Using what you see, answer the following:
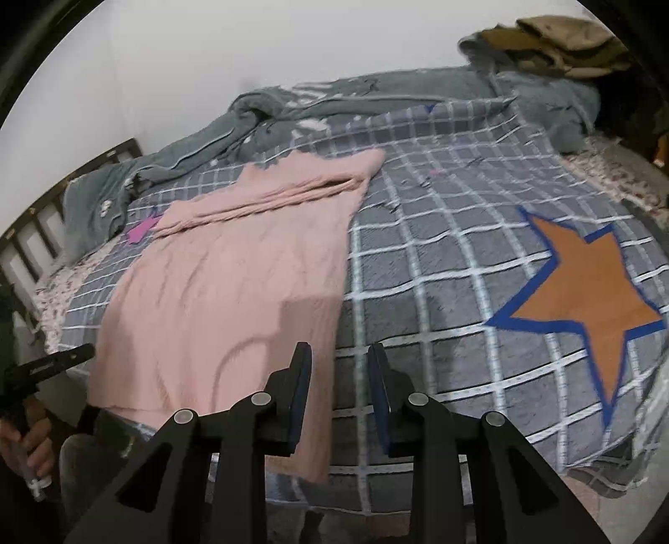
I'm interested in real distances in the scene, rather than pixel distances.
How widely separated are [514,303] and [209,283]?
0.247 metres

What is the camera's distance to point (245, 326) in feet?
0.584

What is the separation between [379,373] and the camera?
94 millimetres

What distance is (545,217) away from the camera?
0.558ft

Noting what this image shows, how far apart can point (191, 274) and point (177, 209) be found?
24.7cm

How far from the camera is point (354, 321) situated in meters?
0.164

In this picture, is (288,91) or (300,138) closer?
(300,138)

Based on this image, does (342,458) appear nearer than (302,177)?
Yes

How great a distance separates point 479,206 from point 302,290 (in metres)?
0.173

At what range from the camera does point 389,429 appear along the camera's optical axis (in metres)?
0.068

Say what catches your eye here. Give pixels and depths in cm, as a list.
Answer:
- sweater [234,268]: 22.4 cm
- bed [439,268]: 16.9 cm
- bunched blanket [376,92]: 46.3 cm

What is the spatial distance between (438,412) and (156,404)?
21.3cm

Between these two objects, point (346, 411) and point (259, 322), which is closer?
point (346, 411)

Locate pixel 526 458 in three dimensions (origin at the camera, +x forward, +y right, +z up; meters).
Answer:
(0.045, 0.052, -0.048)

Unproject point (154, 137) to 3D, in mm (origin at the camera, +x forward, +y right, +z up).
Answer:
(878, -922, 733)

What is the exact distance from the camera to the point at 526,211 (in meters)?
0.183

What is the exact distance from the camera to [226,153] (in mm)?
551

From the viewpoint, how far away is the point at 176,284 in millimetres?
231
